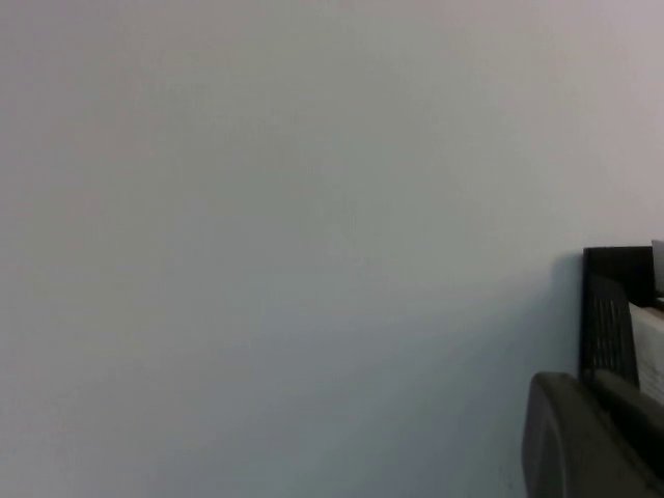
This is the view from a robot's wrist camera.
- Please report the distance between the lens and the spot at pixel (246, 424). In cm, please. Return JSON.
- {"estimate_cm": 60}
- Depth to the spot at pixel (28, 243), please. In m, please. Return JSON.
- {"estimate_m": 0.55}
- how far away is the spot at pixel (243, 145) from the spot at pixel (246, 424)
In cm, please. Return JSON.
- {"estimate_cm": 26}
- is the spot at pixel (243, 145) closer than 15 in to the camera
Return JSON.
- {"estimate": false}
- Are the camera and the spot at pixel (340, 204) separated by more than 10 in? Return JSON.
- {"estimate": true}
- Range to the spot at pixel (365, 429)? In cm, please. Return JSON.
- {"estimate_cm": 60}
